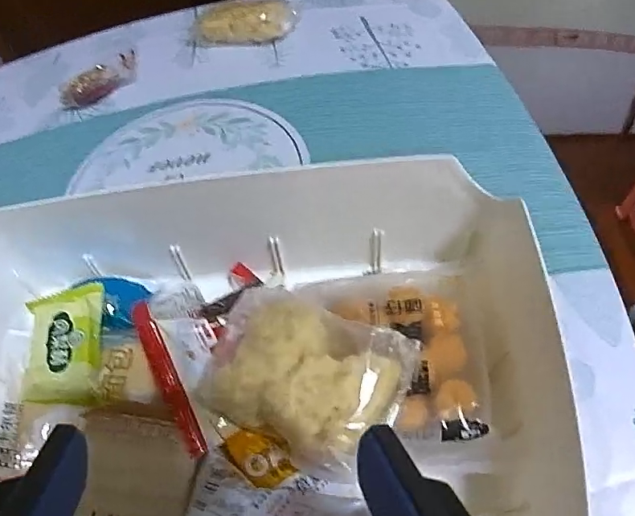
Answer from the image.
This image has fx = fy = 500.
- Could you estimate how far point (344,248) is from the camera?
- 290 mm
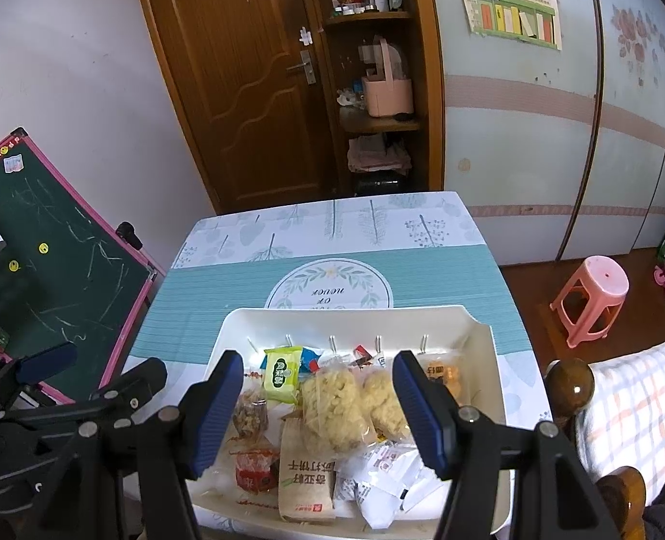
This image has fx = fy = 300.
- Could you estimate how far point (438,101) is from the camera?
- 799 mm
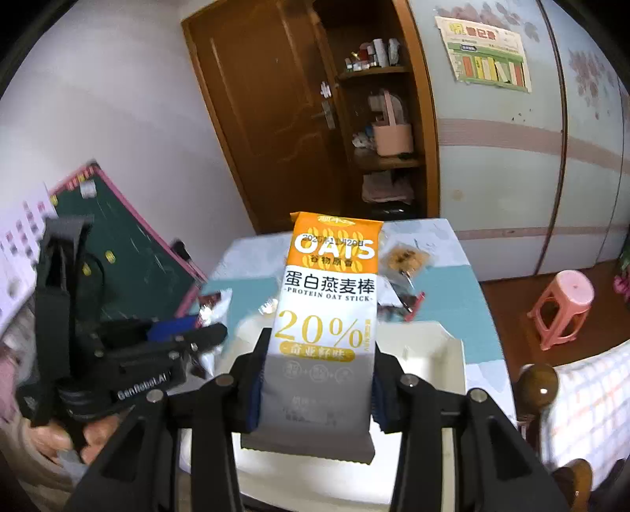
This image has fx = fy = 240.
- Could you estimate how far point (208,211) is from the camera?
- 1407 mm
